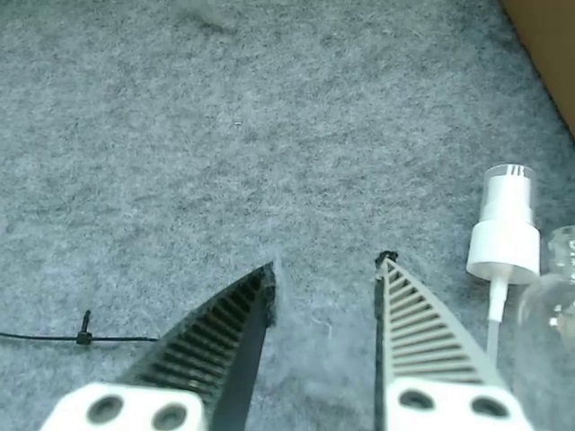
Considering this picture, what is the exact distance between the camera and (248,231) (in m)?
0.177

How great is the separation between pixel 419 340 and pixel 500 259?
0.204ft

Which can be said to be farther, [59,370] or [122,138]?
[122,138]

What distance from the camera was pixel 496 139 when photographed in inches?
6.92

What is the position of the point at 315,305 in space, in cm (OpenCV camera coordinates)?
(1.2, 3.6, 16.1)

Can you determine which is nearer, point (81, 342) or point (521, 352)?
point (521, 352)

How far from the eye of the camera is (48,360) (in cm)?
17.0

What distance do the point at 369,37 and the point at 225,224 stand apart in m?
0.122

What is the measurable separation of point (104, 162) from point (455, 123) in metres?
0.168

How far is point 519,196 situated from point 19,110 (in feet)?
0.818

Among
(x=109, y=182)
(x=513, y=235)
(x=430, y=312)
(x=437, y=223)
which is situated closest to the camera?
(x=430, y=312)

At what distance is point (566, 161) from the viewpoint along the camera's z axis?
0.550ft

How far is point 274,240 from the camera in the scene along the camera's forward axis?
0.174m

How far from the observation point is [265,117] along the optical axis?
0.198m

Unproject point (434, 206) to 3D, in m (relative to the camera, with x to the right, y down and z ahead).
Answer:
(0.062, -0.003, 0.169)

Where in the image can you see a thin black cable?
(81, 338)

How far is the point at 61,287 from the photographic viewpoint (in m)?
0.182

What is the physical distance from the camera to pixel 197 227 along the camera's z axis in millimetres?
182
